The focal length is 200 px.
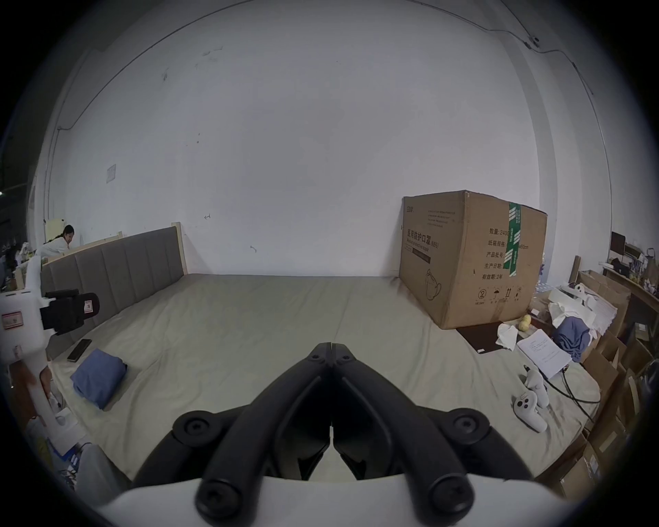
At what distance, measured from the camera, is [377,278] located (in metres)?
1.14

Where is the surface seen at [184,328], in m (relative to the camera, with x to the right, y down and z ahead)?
(-0.542, 0.242, 0.578)

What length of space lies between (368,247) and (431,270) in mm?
480

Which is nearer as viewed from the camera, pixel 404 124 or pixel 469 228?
pixel 469 228

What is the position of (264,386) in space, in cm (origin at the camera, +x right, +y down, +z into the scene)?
(-15.7, 29.4, 39.5)

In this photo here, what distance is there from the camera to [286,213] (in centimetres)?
112.2

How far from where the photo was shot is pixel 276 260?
1.20 m

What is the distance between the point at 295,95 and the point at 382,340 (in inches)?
54.44

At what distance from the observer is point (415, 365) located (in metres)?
0.46

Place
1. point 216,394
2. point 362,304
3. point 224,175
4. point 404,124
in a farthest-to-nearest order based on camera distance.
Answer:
point 224,175 → point 404,124 → point 362,304 → point 216,394

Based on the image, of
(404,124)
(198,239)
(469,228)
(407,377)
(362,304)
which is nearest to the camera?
(407,377)

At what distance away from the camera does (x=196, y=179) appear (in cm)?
104.8

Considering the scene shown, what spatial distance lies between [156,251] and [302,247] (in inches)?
37.19

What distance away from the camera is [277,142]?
99.8 cm

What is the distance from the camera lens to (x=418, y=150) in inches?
38.94

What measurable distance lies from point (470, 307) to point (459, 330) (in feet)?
0.31

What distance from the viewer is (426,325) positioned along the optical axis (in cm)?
65.0

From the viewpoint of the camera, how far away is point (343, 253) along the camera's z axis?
3.884ft

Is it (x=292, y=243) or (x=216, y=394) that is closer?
(x=216, y=394)

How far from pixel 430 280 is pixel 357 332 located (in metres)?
0.39

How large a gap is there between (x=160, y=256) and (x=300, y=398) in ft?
4.46

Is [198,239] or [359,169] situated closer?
[359,169]

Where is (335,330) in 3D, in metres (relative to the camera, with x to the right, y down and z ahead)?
(0.020, 0.228, 0.641)
